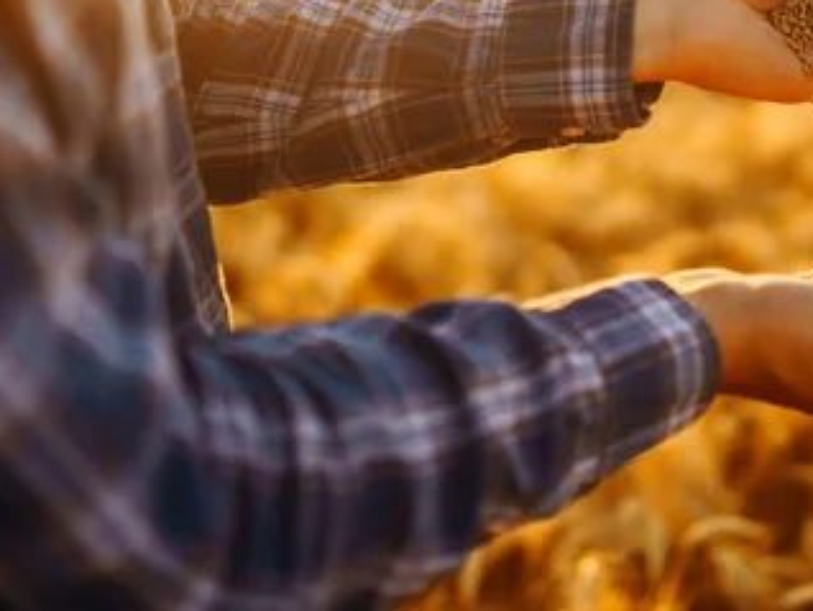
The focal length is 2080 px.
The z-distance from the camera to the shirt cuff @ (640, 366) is 1090mm.
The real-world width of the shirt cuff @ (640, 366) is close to 103mm.
